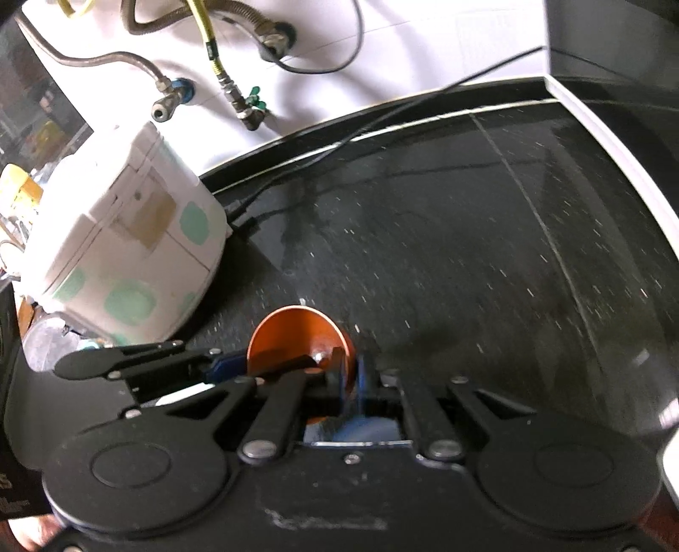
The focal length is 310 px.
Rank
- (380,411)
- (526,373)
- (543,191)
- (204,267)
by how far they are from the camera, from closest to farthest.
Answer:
(380,411), (526,373), (543,191), (204,267)

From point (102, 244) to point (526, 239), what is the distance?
0.405 meters

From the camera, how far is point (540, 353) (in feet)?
0.717

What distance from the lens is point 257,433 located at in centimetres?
6.0

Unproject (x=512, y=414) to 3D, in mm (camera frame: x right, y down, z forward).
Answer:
(42, 35, 68)

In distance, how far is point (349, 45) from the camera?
341 mm

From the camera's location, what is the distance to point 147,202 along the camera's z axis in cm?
25.8

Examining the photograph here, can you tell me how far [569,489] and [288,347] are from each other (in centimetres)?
15.8

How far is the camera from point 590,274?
23.2 centimetres

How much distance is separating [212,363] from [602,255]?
339mm

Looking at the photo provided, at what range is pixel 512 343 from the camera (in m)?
0.232

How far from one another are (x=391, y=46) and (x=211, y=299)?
41.4 centimetres

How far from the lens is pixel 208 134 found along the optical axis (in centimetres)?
44.1

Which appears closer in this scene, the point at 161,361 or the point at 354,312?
the point at 161,361

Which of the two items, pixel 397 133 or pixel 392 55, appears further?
pixel 397 133

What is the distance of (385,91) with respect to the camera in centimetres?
40.6

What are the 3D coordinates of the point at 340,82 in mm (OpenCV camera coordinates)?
(-13, -279, 391)

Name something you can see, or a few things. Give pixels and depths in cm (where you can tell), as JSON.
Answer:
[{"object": "white rice cooker", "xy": [123, 255], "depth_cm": 25.1}, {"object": "black cable", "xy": [323, 157]}]
